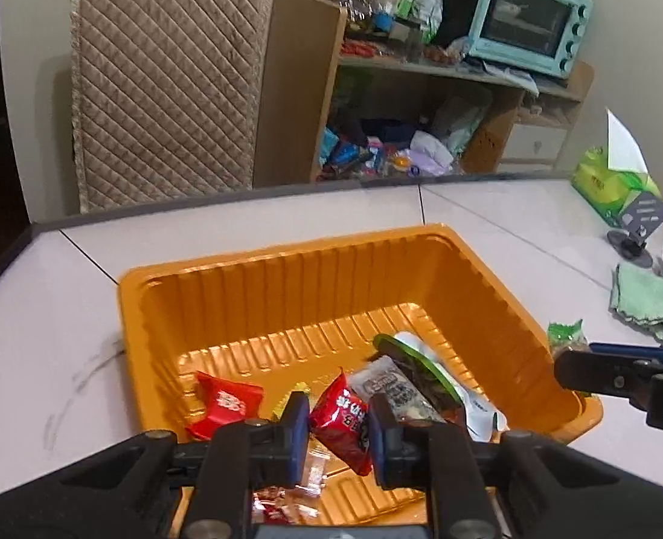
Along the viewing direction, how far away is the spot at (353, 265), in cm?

about 35.5 cm

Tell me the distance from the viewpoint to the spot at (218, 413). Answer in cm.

about 25.2 cm

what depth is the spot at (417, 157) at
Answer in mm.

about 1209 mm

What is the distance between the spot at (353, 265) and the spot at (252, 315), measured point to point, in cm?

about 8.8 cm

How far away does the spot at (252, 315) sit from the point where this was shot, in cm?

about 33.3 cm

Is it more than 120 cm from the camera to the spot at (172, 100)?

nope

